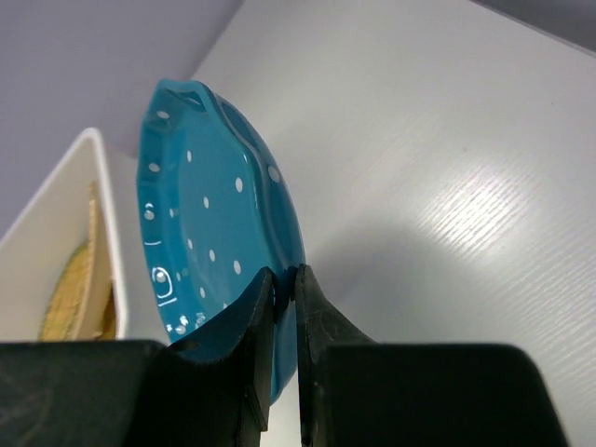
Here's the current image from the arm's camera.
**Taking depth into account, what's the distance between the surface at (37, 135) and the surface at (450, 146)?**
59.0 centimetres

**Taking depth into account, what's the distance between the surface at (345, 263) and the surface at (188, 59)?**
44.4 centimetres

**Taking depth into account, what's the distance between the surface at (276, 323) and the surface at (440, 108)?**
29.3 centimetres

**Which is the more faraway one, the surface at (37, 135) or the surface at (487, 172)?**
The surface at (37, 135)

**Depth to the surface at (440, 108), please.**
34.2 centimetres

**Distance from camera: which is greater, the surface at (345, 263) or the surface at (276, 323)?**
The surface at (345, 263)

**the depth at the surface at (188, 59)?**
59.4 centimetres

